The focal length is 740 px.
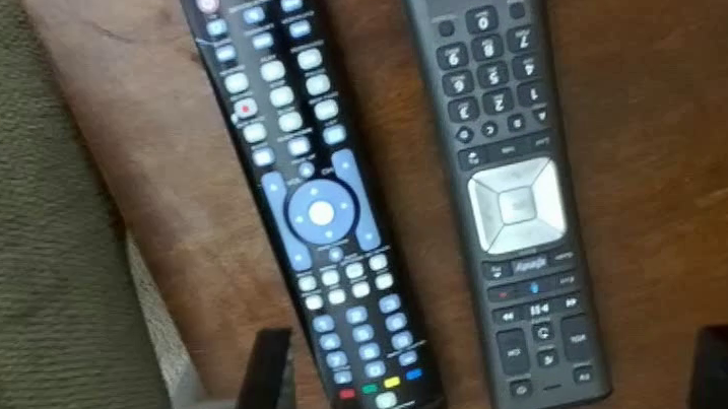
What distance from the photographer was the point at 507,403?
0.330 m

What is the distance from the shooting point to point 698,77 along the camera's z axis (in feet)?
1.027

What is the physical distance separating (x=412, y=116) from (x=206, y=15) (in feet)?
0.301

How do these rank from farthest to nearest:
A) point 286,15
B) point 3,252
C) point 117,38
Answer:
point 117,38 > point 286,15 > point 3,252

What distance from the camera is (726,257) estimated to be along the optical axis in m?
0.329

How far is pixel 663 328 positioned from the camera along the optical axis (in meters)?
0.336

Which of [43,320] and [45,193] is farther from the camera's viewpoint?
[45,193]

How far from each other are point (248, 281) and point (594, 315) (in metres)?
0.153

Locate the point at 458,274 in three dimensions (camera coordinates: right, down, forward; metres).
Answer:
(0.042, 0.031, 0.329)

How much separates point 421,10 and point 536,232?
101mm

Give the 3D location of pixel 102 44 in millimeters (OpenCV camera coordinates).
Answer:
(-107, -65, 308)

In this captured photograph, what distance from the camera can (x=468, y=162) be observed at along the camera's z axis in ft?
0.992

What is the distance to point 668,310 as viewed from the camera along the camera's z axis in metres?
0.335

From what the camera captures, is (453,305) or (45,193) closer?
(45,193)

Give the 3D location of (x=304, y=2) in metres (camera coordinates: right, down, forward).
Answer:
(-0.022, -0.074, 0.281)

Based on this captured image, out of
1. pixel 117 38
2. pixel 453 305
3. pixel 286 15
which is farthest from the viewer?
pixel 453 305

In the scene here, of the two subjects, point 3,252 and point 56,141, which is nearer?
point 3,252

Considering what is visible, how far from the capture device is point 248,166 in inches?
11.67

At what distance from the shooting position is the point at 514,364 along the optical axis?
1.066 ft

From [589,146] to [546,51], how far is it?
0.050 m

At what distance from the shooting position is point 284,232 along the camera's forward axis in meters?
0.299

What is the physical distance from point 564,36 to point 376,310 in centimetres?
13.6

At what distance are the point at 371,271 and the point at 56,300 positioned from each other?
12.1 cm
